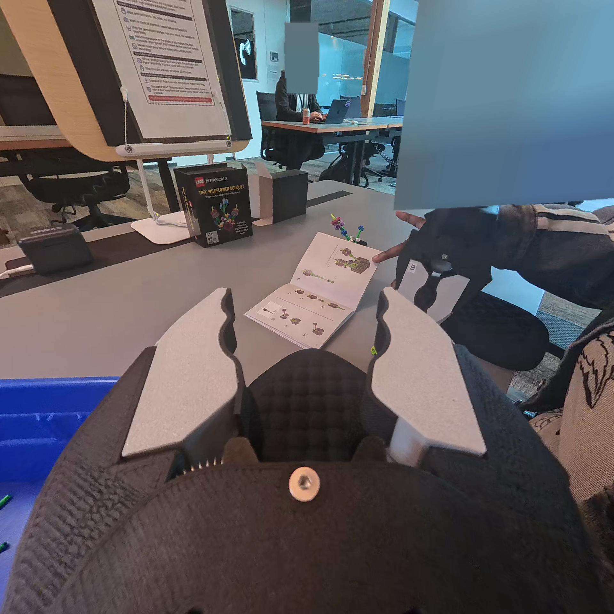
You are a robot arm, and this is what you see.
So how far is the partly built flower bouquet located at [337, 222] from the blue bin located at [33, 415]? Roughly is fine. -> 17 inches.
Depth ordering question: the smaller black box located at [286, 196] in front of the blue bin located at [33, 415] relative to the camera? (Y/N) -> N.
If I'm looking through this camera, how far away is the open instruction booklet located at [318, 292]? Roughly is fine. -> 16 inches.
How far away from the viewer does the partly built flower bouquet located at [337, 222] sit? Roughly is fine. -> 18 inches.
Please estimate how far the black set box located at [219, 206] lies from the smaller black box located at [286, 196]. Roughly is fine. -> 7 inches.
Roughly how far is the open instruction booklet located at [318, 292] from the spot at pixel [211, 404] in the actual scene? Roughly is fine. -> 13 inches.
